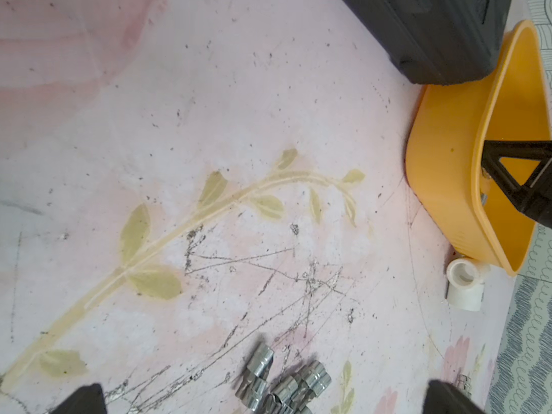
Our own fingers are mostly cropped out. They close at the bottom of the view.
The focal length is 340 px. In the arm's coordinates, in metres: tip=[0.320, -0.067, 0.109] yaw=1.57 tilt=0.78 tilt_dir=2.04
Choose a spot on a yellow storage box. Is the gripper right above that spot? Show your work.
Yellow storage box: at (448, 162)
Going straight down, the gripper lands at: (138, 303)
Error right in the picture ≈ 0.235 m
Error up in the picture ≈ 0.060 m
Picture right, in the arm's axes = (cos(yaw), sin(yaw)) = (cos(1.57), sin(1.57)) = (0.001, 1.000)
Picture up, in the arm's axes = (-sin(yaw), cos(yaw)) = (-1.000, 0.001)
Move = error right × picture right + error up × picture up = 0.235 × (0.001, 1.000) + 0.060 × (-1.000, 0.001) = (-0.060, 0.235) m
Goal = tip + move = (0.320, -0.067) + (-0.060, 0.235) = (0.260, 0.168) m
Length of the move = √((-0.060)² + 0.235²) = 0.243 m
Lined up (within 0.02 m)? 0.243 ≥ 0.02, so no
